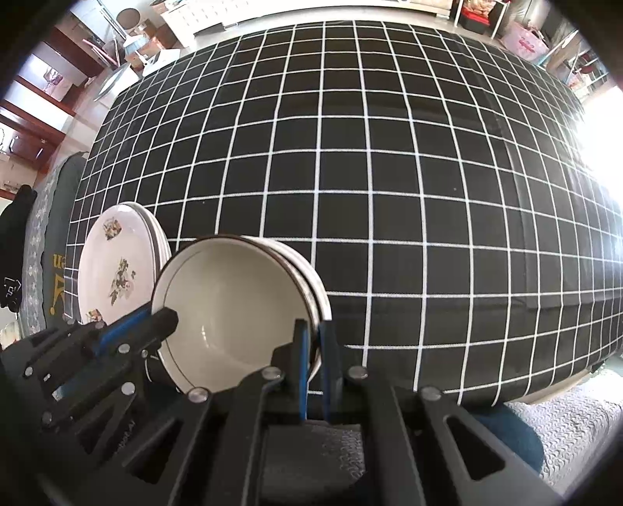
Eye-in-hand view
Tell me the distance from the viewpoint to point x=189, y=419. Use metres. -> 0.052
Point x=290, y=350 is how far from the camera? Use metres. -> 0.094
Looking at this photo, what's the depth of point x=136, y=334? Use metres. -> 0.098
Which is nearer to us in this shot, point x=198, y=127 or point x=467, y=146? -> point x=467, y=146
Give the 3D distance separating point x=456, y=136 and point x=290, y=350. Use metres. -> 0.261
